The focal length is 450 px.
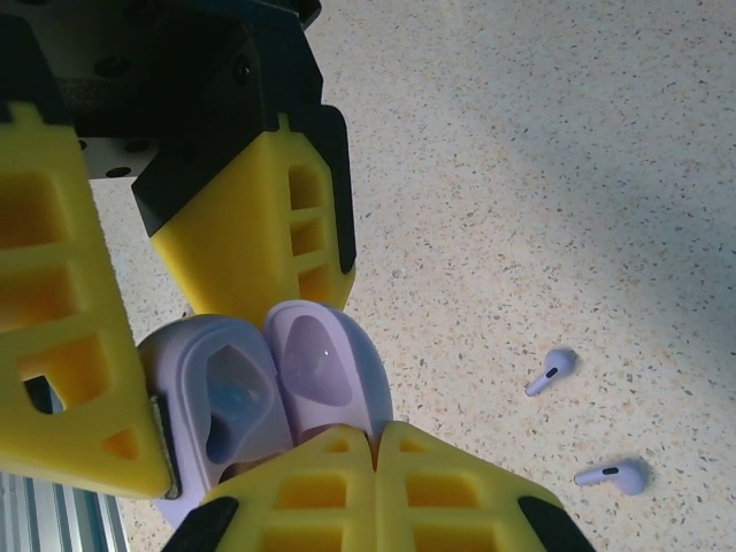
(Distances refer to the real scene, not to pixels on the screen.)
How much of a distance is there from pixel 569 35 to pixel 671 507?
360 millimetres

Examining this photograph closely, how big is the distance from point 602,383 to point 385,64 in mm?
358

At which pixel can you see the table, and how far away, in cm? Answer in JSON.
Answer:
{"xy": [575, 173], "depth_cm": 32.3}

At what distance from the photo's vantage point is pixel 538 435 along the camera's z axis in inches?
10.25

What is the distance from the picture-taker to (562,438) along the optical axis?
25.5 centimetres

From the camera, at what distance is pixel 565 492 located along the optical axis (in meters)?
0.243

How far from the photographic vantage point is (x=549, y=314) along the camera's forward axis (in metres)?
0.288

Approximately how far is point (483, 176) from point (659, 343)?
0.170 meters

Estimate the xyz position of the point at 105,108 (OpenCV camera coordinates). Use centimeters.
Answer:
(-5.8, -3.7, 9.7)

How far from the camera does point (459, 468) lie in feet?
0.233

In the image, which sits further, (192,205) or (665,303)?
(665,303)

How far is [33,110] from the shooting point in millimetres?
58

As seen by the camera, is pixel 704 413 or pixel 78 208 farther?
pixel 704 413

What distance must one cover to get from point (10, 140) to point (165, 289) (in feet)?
1.339

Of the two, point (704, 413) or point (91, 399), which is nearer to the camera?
point (91, 399)

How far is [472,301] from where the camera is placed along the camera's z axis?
1.021ft

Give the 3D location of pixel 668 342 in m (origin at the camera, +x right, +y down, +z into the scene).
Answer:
(0.171, 0.035, 0.256)

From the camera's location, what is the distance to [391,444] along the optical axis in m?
0.080
